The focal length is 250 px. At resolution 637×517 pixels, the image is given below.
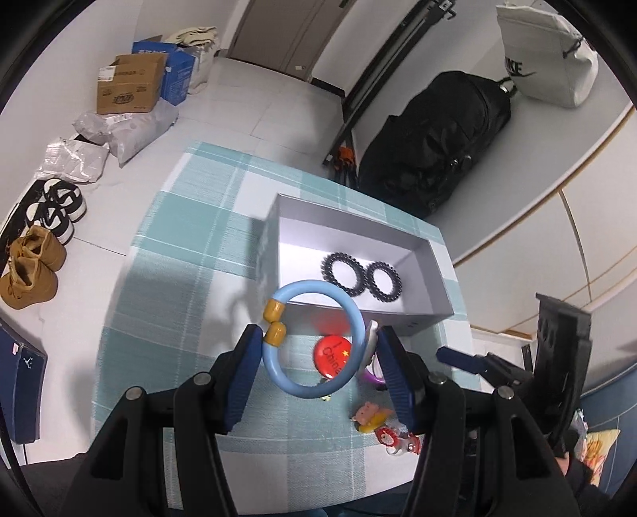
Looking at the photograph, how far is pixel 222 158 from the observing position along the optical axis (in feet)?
0.887

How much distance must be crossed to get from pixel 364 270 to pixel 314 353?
0.372 ft

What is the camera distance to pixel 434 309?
0.783ft

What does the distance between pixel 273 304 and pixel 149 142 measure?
1.043 m

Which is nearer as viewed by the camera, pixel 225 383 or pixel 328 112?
pixel 225 383

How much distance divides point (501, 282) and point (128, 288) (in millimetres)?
782

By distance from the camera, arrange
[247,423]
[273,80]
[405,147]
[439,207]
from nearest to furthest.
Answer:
1. [247,423]
2. [405,147]
3. [439,207]
4. [273,80]

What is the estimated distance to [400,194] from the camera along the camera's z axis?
0.521 metres

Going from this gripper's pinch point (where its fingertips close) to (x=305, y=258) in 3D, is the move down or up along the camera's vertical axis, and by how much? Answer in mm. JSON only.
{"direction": "up", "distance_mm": 48}

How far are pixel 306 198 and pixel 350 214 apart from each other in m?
0.100

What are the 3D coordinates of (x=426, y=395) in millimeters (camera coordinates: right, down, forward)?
(37, 42, 69)

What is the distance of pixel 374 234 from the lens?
0.822ft

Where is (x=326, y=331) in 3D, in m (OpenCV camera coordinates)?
(0.007, 0.052, 0.205)

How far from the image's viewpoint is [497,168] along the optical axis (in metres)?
0.392

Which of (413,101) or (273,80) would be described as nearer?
(413,101)

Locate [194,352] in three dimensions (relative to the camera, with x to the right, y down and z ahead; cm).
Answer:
(-9.2, 6.1, 15.9)

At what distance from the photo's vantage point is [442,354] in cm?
23.5

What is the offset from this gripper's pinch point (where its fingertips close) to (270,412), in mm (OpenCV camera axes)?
(-36, 72, 31)

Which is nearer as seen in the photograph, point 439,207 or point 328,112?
point 439,207

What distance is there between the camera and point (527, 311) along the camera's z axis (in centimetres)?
74.2

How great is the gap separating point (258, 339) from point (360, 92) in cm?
216.4

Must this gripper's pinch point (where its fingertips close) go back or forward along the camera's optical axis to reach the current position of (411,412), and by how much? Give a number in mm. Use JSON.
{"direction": "back", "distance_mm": 66}

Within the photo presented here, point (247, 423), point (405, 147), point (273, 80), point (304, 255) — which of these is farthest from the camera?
point (273, 80)

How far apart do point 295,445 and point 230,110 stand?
4.731 feet

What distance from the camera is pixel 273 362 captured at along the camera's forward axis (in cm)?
11.4

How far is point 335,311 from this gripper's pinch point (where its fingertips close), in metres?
0.037

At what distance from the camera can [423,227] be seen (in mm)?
400
